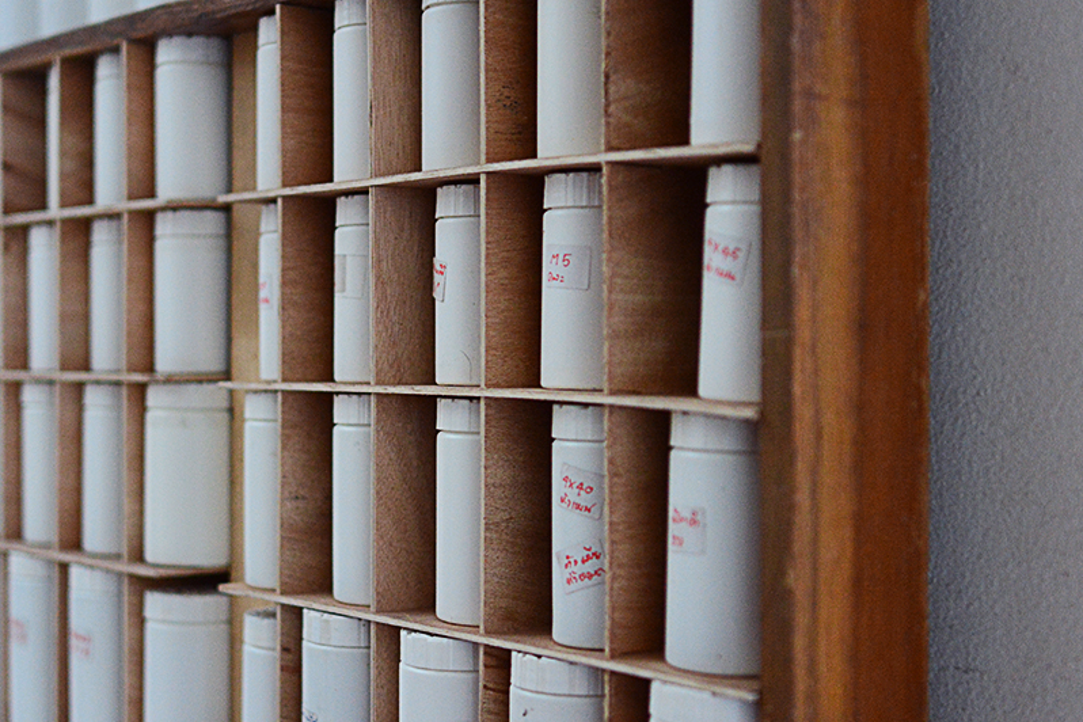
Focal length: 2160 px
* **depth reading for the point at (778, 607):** 680 millimetres.
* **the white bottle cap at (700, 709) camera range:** 704 millimetres.
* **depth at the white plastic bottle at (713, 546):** 713 millimetres.
